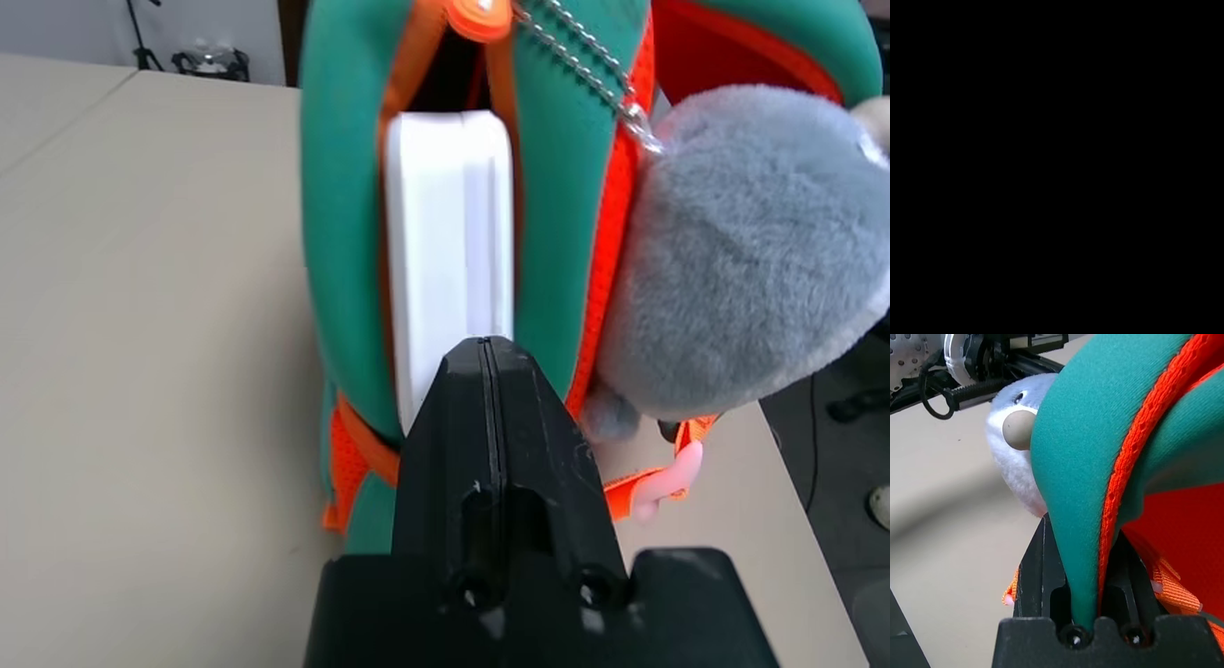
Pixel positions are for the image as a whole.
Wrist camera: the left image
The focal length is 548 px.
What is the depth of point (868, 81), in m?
0.139
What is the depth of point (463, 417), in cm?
9.1
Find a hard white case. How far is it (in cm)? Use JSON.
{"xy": [450, 250], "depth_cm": 13.0}
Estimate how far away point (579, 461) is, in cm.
8.3
